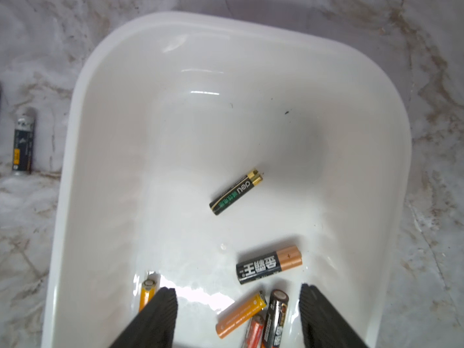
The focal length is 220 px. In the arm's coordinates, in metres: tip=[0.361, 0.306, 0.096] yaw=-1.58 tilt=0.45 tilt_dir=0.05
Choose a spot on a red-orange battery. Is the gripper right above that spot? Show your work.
Red-orange battery: pixel (250, 342)
Spot straight below the gripper: (243, 241)
Gap right in the picture ≈ 0.006 m
Gap up in the picture ≈ -0.072 m
Picture right, in the arm's axes = (cos(yaw), sin(yaw)) = (cos(-1.58), sin(-1.58)) = (-0.009, -1.000)
Picture up, in the arm's axes = (-sin(yaw), cos(yaw)) = (1.000, -0.009)
Move = gap right × picture right + gap up × picture up = 0.006 × (-0.009, -1.000) + (-0.072) × (1.000, -0.009) = (-0.072, -0.005) m
Target = tip + move = (0.361, 0.306) + (-0.072, -0.005) = (0.289, 0.301) m
Distance to move = √((-0.072)² + (-0.005)²) = 0.072 m
Lined up (within 0.02 m)? 0.072 ≥ 0.02, so no
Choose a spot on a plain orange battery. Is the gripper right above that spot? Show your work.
Plain orange battery: pixel (240, 314)
Spot straight below the gripper: (243, 241)
Gap right in the picture ≈ -0.002 m
Gap up in the picture ≈ -0.052 m
Picture right, in the arm's axes = (cos(yaw), sin(yaw)) = (cos(-1.58), sin(-1.58)) = (-0.009, -1.000)
Picture up, in the arm's axes = (-sin(yaw), cos(yaw)) = (1.000, -0.009)
Move = gap right × picture right + gap up × picture up = -0.002 × (-0.009, -1.000) + (-0.052) × (1.000, -0.009) = (-0.052, 0.002) m
Target = tip + move = (0.361, 0.306) + (-0.052, 0.002) = (0.309, 0.308) m
Distance to move = √((-0.052)² + 0.002²) = 0.052 m
Lined up (within 0.02 m)? 0.052 ≥ 0.02, so no
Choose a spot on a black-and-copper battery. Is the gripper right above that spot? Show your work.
Black-and-copper battery: pixel (269, 264)
Spot straight below the gripper: (243, 241)
Gap right in the picture ≈ 0.019 m
Gap up in the picture ≈ -0.014 m
Picture right, in the arm's axes = (cos(yaw), sin(yaw)) = (cos(-1.58), sin(-1.58)) = (-0.009, -1.000)
Picture up, in the arm's axes = (-sin(yaw), cos(yaw)) = (1.000, -0.009)
Move = gap right × picture right + gap up × picture up = 0.019 × (-0.009, -1.000) + (-0.014) × (1.000, -0.009) = (-0.014, -0.019) m
Target = tip + move = (0.361, 0.306) + (-0.014, -0.019) = (0.347, 0.287) m
Distance to move = √((-0.014)² + (-0.019)²) = 0.024 m
Lined up (within 0.02 m)? 0.024 ≥ 0.02, so no
